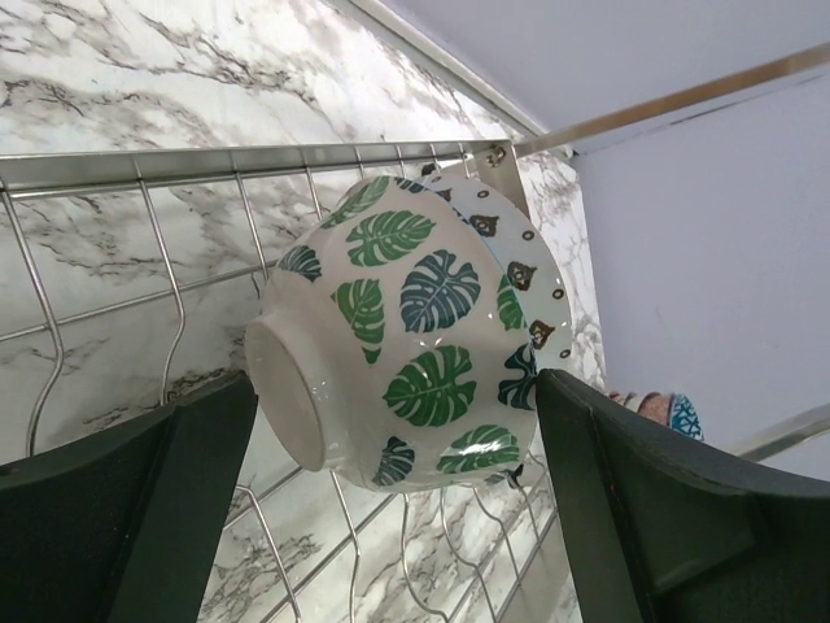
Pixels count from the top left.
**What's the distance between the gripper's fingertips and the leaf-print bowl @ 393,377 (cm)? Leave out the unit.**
1.9

